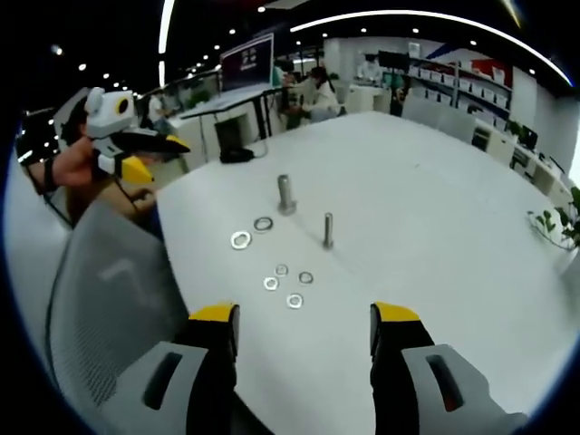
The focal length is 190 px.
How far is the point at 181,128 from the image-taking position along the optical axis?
1.607 metres

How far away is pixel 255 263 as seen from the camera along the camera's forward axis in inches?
10.32

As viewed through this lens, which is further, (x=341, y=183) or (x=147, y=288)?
(x=341, y=183)

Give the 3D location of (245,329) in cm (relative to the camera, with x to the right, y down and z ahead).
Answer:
(-6.0, 12.5, 19.2)

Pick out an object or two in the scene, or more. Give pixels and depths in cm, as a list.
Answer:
- small washers (271, 284): 23.6 cm

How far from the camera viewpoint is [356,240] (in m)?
0.276

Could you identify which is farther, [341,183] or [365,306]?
[341,183]

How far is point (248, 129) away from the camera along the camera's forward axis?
213.9 cm

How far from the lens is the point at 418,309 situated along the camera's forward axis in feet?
0.603

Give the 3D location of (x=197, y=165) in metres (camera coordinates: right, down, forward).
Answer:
(-1.169, -0.654, 1.968)

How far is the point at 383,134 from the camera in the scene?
629 millimetres

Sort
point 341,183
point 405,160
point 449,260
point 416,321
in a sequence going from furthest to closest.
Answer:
point 405,160
point 341,183
point 449,260
point 416,321

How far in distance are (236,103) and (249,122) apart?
178.0 centimetres

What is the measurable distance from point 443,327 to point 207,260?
0.345m

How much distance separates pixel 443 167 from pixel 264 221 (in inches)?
20.96

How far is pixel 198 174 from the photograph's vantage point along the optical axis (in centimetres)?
50.3

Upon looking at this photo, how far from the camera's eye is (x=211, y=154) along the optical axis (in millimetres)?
1946

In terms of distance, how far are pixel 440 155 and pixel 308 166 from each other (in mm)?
480
